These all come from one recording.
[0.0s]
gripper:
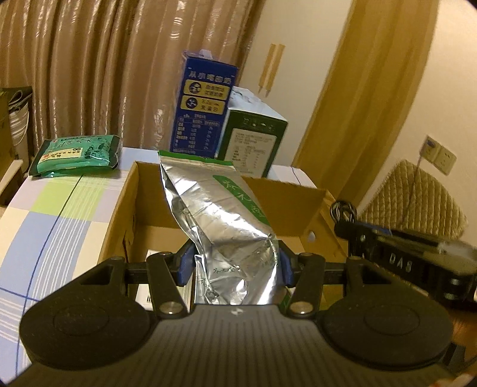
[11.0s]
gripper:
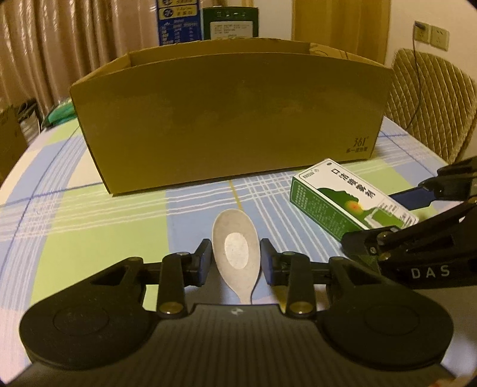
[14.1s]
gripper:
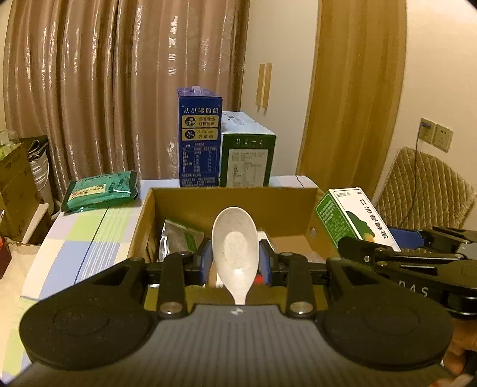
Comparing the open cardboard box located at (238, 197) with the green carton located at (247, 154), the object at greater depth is the green carton.
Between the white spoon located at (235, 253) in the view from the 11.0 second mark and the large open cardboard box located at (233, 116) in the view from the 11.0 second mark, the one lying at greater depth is the large open cardboard box.
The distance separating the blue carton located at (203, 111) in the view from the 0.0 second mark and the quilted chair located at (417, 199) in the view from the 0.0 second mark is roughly 808 mm.
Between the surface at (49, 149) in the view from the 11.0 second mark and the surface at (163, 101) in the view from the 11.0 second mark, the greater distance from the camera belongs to the surface at (49, 149) in the view from the 11.0 second mark.
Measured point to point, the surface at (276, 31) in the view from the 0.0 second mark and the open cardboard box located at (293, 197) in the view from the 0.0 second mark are 898 mm apart.
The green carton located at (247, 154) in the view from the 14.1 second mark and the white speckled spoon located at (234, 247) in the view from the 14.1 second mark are 357 mm apart.
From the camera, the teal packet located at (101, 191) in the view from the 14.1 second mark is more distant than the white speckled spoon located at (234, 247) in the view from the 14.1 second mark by 328 mm.
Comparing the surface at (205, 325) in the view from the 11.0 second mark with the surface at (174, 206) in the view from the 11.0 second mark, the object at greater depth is the surface at (174, 206) in the view from the 11.0 second mark.
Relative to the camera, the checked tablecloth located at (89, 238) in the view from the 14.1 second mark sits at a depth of 406 mm.
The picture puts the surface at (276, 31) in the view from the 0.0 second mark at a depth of 836 mm.
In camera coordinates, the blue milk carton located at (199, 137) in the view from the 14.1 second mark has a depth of 452 mm.
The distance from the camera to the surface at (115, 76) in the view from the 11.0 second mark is 140 mm.
